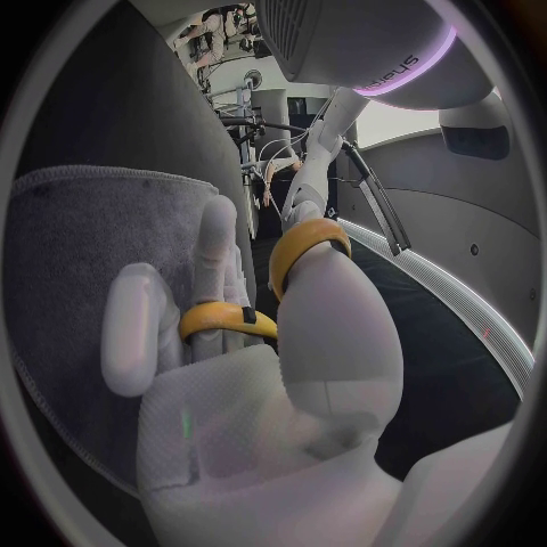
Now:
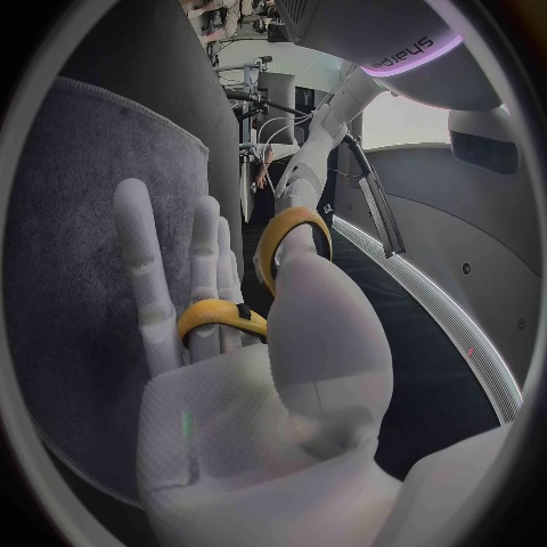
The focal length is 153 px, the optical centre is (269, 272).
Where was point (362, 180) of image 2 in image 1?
[363, 183]
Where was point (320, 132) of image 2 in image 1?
[318, 150]
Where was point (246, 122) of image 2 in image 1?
[244, 145]
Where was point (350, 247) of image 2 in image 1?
[358, 248]
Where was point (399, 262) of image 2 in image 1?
[408, 255]
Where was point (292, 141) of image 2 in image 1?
[290, 155]
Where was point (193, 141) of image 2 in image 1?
[204, 187]
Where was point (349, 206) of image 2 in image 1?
[352, 207]
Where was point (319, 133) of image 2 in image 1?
[317, 151]
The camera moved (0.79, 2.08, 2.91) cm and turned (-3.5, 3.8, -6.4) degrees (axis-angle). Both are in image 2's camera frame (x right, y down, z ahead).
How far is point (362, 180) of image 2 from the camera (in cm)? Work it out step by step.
Match in image 1: (363, 183)
Lens distortion: too large to triangulate
Depth ≈ 65.3 cm
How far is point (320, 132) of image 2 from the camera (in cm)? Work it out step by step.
Match in image 1: (318, 150)
Lens distortion: too large to triangulate
Depth ≈ 36.9 cm
